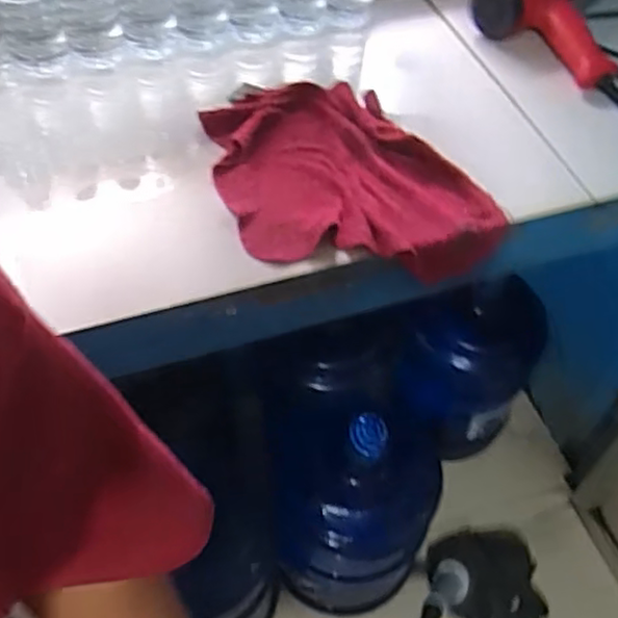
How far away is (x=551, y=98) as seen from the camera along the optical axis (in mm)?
793

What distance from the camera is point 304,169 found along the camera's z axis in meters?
0.72

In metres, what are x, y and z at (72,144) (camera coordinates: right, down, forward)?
(-0.293, -0.204, 0.898)

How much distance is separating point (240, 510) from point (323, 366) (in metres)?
0.25

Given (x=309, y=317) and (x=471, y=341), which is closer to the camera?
(x=309, y=317)

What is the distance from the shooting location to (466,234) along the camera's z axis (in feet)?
2.23

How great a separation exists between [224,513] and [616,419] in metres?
0.68

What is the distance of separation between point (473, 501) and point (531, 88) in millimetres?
922

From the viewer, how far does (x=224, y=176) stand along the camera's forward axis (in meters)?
0.72

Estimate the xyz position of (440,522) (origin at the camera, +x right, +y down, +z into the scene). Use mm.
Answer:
(273, 442, 1473)

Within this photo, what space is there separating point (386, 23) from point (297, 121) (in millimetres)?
227

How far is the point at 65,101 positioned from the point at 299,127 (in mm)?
290

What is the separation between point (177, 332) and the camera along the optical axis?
647 mm

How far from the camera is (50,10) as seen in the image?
0.77 metres

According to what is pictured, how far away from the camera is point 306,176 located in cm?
71.8

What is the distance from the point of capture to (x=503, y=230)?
0.69m

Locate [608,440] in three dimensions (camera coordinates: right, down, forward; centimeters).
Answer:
(52.0, 22.9, 122.7)

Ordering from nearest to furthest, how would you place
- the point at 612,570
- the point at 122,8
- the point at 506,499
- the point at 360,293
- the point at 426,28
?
the point at 360,293, the point at 122,8, the point at 426,28, the point at 612,570, the point at 506,499

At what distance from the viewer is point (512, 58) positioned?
840 mm

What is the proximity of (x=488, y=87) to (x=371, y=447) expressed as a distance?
46.7 centimetres

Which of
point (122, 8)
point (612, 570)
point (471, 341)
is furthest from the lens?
point (612, 570)

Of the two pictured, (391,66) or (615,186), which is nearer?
(615,186)
